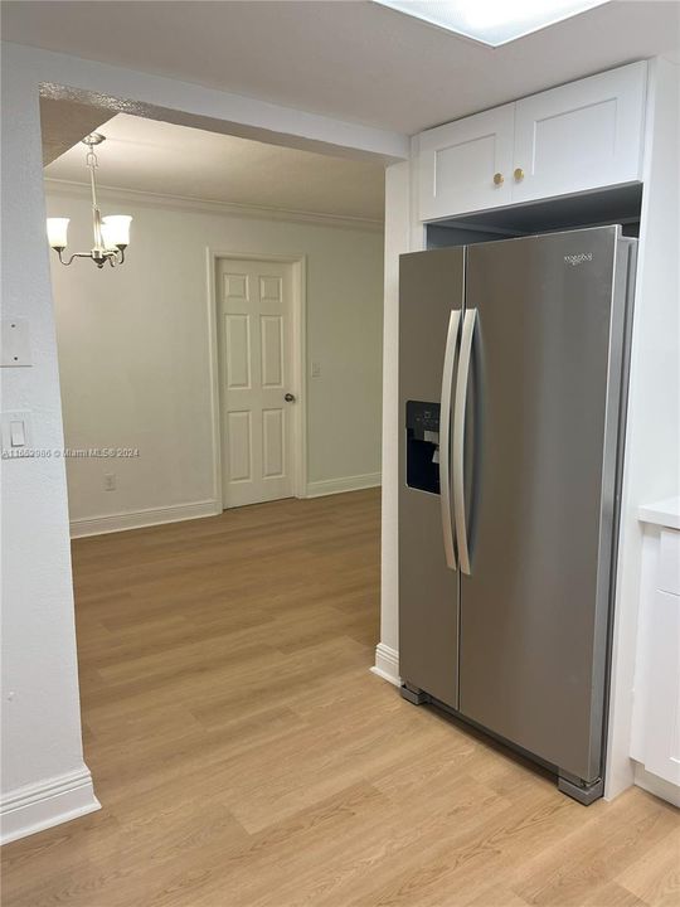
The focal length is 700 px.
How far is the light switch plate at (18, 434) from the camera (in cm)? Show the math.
Endpoints: (16, 411), (16, 458)
True span ≈ 12.9 cm
Apparent span = 458 − 411 = 47 px
Distance from the camera = focal length × true span / apparent span = 700 × 12.9 / 47 = 192.1 cm
